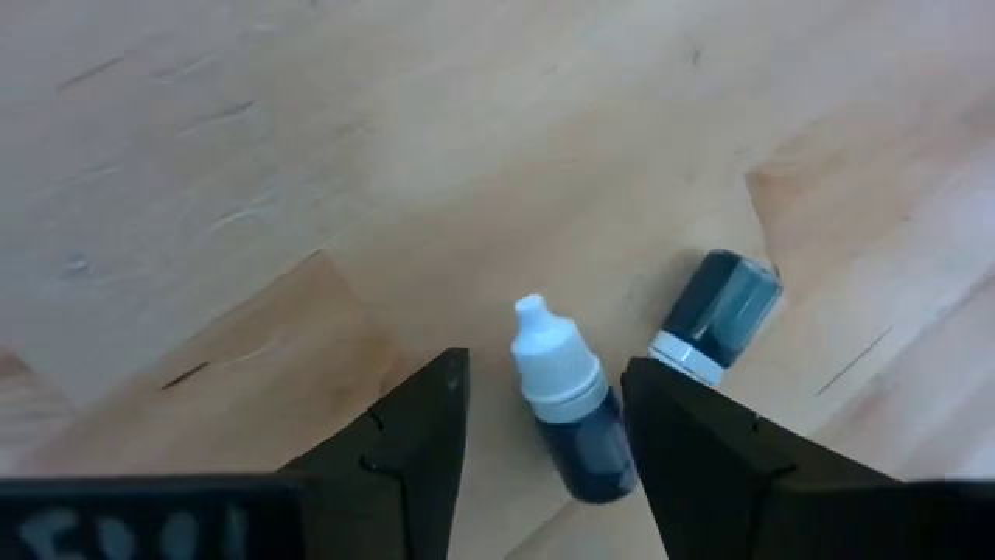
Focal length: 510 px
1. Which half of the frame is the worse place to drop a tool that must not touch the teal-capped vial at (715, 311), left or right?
Right.
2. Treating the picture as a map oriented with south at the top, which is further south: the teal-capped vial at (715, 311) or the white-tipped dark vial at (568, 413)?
The teal-capped vial.
